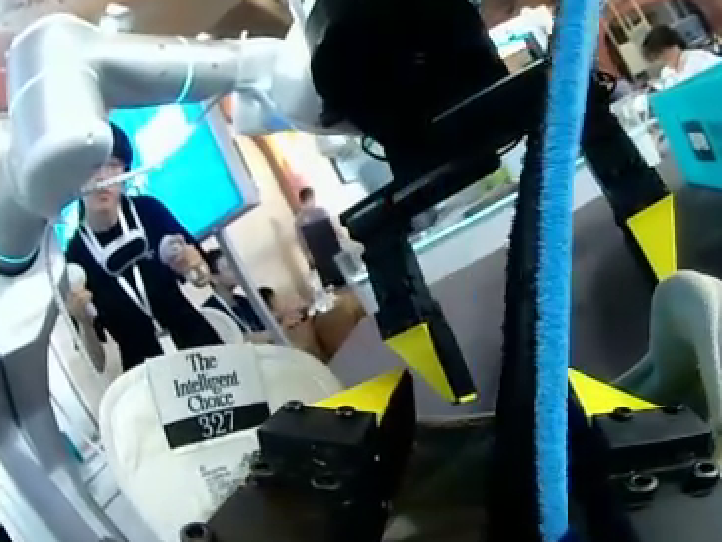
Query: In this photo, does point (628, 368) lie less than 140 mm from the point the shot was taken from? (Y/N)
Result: N
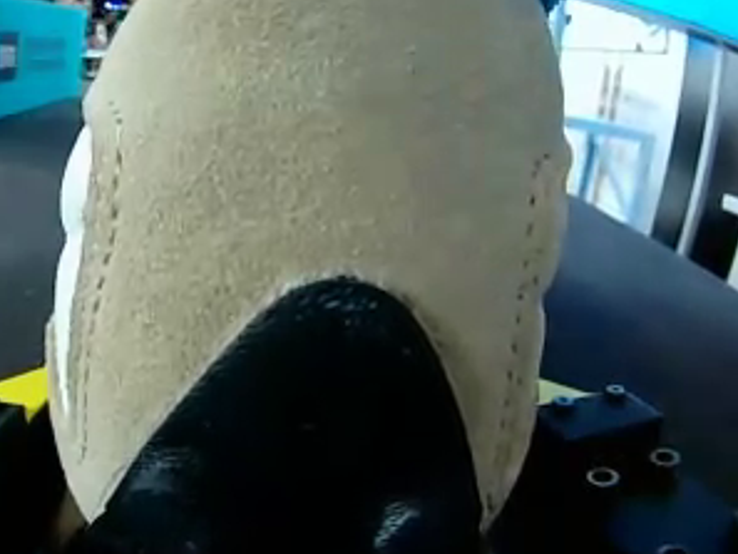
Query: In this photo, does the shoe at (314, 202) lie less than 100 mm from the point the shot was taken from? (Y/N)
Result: Y
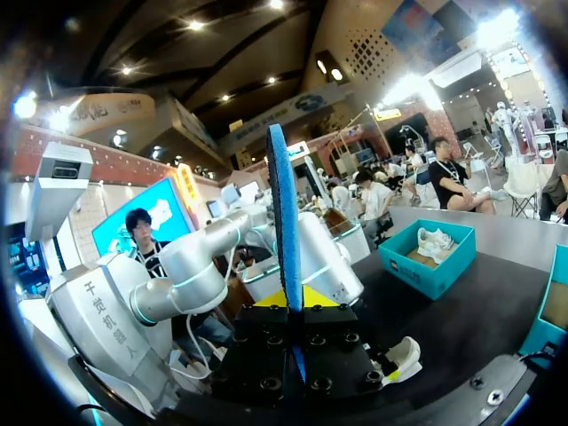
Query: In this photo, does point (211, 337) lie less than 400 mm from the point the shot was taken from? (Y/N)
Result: N
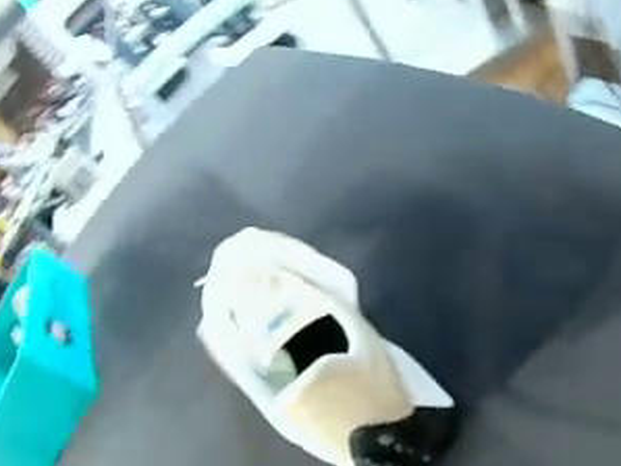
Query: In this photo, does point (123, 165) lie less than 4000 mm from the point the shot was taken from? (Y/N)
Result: Y
